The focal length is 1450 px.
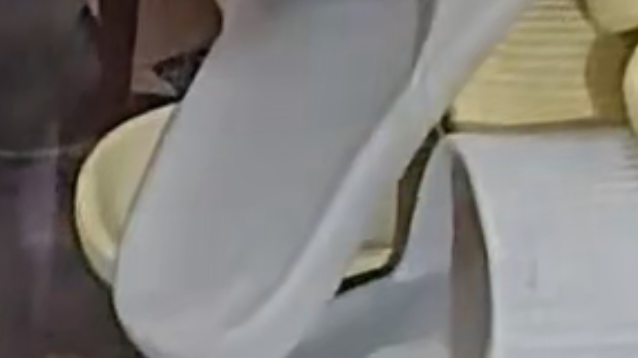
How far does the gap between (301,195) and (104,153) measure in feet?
0.334

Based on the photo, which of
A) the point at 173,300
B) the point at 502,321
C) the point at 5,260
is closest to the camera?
the point at 502,321

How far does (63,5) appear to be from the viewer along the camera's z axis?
127.4 cm

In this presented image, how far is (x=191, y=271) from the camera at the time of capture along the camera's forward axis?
1.681ft

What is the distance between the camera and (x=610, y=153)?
0.483 metres

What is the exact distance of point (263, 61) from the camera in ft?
1.813

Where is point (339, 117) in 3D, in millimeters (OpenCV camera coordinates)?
(7, -22, 522)

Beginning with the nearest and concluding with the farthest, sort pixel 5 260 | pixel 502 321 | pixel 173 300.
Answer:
1. pixel 502 321
2. pixel 173 300
3. pixel 5 260

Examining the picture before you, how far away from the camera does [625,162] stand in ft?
1.558

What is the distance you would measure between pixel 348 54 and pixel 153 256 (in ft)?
0.338

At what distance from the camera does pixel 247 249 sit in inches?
19.82

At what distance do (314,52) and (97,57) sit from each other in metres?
0.771

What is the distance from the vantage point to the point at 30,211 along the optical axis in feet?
3.769

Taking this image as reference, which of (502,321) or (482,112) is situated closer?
(502,321)

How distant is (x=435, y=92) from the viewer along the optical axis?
0.524 meters

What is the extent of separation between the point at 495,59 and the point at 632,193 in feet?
0.337

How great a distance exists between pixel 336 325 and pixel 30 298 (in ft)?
2.138

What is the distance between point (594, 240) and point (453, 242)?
0.082 meters

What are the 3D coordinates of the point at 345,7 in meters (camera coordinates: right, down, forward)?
(0.010, -0.064, 0.547)

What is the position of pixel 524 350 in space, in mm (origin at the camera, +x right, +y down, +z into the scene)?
(64, 53, 452)

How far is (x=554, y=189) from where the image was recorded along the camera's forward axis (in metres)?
0.469

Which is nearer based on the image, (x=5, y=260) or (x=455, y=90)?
(x=455, y=90)
